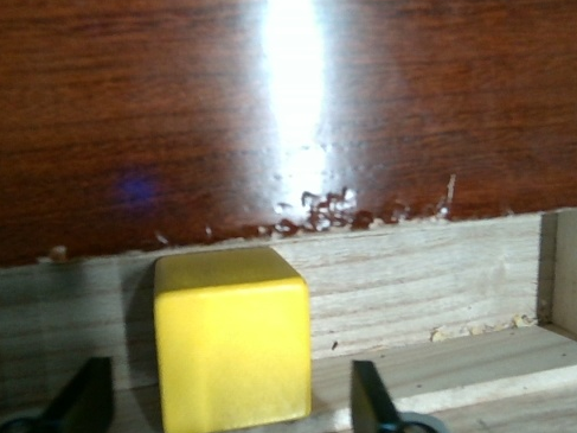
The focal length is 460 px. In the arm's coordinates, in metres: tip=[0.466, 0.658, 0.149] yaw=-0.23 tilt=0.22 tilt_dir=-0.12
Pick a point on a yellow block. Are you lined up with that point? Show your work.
Yellow block: at (232, 313)
Where the gripper would land: (235, 376)
Gap right in the image ≈ -0.002 m
Gap up in the image ≈ 0.027 m
Image right, in the arm's axes = (cos(yaw), sin(yaw)) = (cos(-0.23), sin(-0.23)) = (0.974, -0.228)
Image up, in the arm's axes = (-sin(yaw), cos(yaw)) = (0.228, 0.974)
Move = gap right × image right + gap up × image up = -0.002 × (0.974, -0.228) + 0.027 × (0.228, 0.974) = (0.004, 0.027) m
Target = tip + move = (0.466, 0.658) + (0.004, 0.027) = (0.470, 0.685) m
Distance to move = √(0.004² + 0.027²) = 0.027 m
Lined up (within 0.02 m)? 0.027 ≥ 0.02, so no
